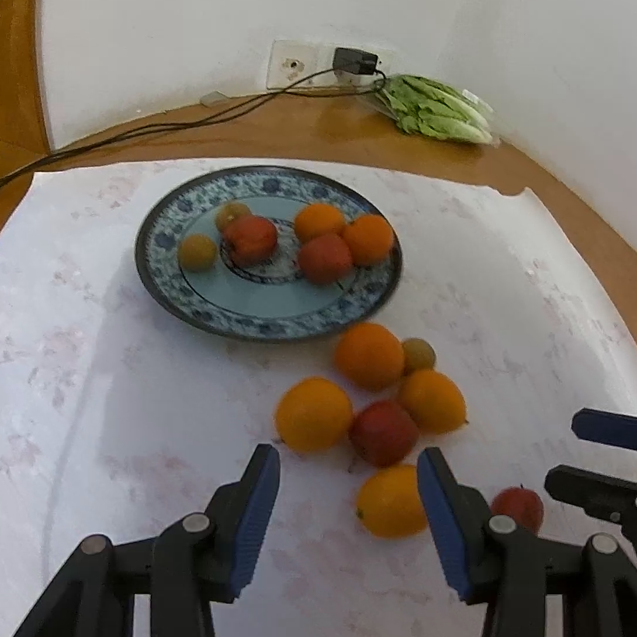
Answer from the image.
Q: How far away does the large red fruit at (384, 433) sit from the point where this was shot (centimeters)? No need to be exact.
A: Somewhere near 16 centimeters.
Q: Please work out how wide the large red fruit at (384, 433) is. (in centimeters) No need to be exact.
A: 3 centimeters
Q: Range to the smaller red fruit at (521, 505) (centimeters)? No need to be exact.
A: Roughly 15 centimeters from the viewpoint.
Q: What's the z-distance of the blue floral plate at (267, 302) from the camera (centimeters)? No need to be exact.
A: About 20 centimeters from the camera.
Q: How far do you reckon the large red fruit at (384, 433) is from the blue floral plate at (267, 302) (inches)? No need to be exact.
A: The distance is about 4 inches.
